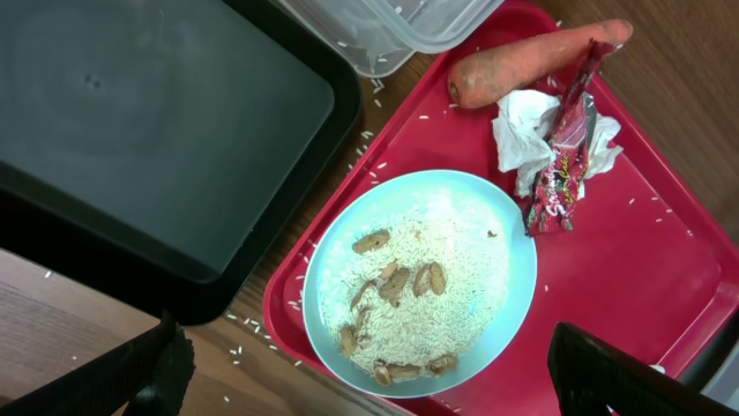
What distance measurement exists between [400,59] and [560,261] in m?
0.22

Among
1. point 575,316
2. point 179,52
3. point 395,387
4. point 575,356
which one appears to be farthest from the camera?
point 575,316

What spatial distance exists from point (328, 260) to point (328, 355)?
0.07m

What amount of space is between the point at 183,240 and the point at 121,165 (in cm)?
5.9

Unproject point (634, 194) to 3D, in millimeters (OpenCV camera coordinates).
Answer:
(233, -13, 327)

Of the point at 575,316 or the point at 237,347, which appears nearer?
the point at 237,347

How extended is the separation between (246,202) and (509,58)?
0.19 m

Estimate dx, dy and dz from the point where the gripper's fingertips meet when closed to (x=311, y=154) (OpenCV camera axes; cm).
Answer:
(-3.8, -7.0, 15.3)

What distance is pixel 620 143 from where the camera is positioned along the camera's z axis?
12.07 inches

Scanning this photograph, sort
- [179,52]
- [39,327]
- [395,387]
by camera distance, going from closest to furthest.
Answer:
[179,52], [39,327], [395,387]

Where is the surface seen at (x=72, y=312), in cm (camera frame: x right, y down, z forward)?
(-19.6, 6.8, 24.4)

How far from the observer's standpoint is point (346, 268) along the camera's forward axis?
27.8 cm

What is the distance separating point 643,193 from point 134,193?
0.40 meters

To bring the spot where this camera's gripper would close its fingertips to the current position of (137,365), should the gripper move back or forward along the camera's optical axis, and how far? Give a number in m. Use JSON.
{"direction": "back", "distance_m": 0.020}

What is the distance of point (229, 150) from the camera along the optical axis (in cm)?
24.1

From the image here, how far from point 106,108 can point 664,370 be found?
541 mm

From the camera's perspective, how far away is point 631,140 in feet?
0.99

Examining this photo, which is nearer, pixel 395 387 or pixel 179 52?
pixel 179 52

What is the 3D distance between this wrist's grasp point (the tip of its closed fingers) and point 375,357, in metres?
0.22

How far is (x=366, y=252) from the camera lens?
279 millimetres

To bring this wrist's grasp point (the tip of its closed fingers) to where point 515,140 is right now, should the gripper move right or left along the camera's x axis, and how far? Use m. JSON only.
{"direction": "right", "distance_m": 0.098}

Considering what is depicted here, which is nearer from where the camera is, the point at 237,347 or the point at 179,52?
the point at 179,52

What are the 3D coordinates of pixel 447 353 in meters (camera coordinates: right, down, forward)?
(0.066, 0.123, 0.319)

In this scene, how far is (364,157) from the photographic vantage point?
25.3cm

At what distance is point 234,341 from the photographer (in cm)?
27.4

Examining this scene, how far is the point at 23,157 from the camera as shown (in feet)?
0.71

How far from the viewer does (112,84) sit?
0.22 metres
